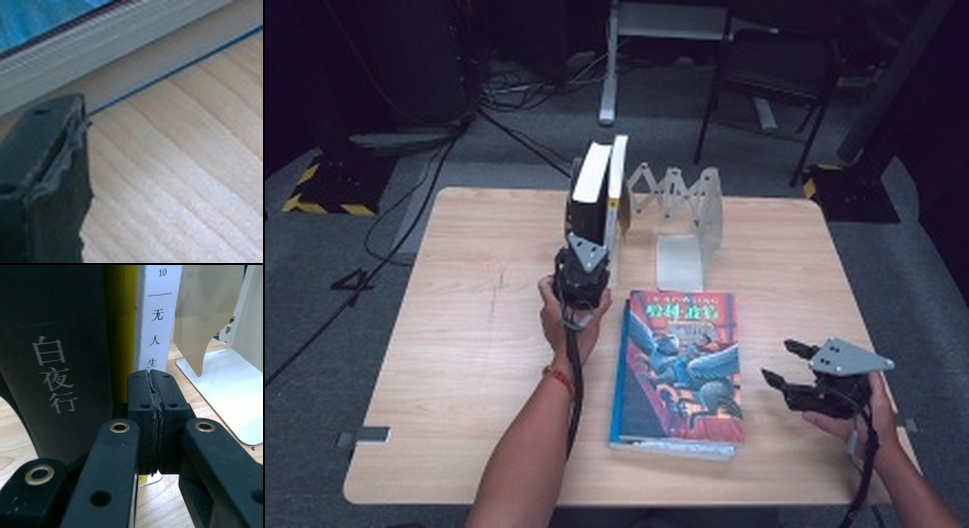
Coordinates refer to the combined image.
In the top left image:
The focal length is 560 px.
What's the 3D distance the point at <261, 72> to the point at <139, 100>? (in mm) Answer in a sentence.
It's about 50 millimeters.
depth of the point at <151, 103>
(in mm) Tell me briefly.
About 193 millimeters.
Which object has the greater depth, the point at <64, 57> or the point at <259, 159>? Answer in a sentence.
That's the point at <259, 159>.
